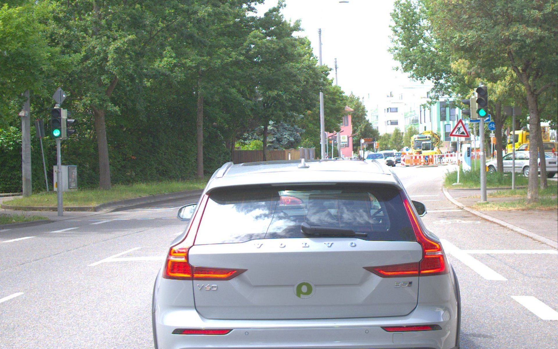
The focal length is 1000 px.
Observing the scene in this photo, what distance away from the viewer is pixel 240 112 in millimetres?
61081

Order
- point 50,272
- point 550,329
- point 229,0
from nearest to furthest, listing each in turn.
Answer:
point 550,329 → point 50,272 → point 229,0

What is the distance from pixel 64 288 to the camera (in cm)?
1247

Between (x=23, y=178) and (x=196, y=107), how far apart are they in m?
13.6

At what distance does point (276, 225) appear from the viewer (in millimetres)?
6298

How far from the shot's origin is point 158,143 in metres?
53.1

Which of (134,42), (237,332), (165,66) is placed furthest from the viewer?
(165,66)

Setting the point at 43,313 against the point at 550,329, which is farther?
the point at 43,313

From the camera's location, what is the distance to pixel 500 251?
15.5 m

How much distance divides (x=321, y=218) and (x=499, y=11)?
58.9ft

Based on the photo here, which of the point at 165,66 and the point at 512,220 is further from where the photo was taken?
the point at 165,66

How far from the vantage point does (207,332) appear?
5.34 m

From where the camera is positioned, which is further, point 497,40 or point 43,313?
point 497,40

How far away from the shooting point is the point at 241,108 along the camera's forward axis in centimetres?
6345

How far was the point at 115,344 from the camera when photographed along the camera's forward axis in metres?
8.34

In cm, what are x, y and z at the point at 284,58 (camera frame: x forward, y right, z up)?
(4923, 36, 550)

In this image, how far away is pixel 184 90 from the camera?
170 feet

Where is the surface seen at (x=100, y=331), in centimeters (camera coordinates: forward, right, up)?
(902, -160, -144)

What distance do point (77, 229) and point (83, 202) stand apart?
28.7ft

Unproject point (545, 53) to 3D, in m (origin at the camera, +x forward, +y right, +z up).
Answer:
(22.92, 6.17, 2.69)

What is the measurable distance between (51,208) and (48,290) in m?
20.9

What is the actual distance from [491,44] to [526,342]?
16.3 m

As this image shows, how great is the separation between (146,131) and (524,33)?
32.7 m
